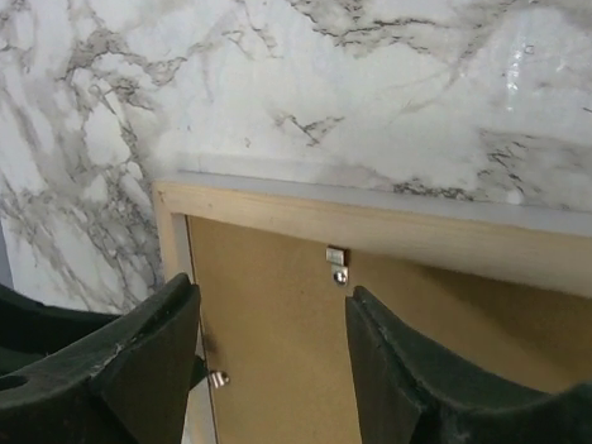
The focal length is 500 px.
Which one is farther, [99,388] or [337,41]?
[337,41]

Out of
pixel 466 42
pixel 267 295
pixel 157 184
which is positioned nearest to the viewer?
pixel 466 42

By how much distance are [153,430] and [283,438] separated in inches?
5.78

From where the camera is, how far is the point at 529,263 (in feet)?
0.40

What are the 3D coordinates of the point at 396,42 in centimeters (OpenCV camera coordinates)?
(3.2, -5.6, 15.7)

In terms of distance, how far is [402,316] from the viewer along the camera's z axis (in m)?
0.17

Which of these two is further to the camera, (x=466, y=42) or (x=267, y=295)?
(x=267, y=295)

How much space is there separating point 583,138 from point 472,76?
0.04m

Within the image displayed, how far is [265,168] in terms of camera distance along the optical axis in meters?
0.21

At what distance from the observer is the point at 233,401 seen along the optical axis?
0.26 metres

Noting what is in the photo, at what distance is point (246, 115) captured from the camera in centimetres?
21.3

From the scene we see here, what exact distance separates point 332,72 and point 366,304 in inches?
3.60

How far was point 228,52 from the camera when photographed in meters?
0.21

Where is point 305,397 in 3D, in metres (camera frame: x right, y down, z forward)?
(0.004, 0.077, 0.214)

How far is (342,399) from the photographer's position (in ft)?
0.65

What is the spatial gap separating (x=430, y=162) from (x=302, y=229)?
1.93 inches

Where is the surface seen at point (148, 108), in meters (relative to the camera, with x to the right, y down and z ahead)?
(-0.079, -0.061, 0.266)

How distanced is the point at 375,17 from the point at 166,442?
0.451 ft

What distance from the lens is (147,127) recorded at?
0.27 m

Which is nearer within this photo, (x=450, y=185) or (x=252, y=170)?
(x=450, y=185)

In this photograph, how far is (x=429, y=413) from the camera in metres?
0.06

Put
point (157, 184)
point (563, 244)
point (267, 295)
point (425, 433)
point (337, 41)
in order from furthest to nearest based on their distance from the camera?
point (157, 184) → point (267, 295) → point (337, 41) → point (563, 244) → point (425, 433)

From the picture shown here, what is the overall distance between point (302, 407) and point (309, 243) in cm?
7.9
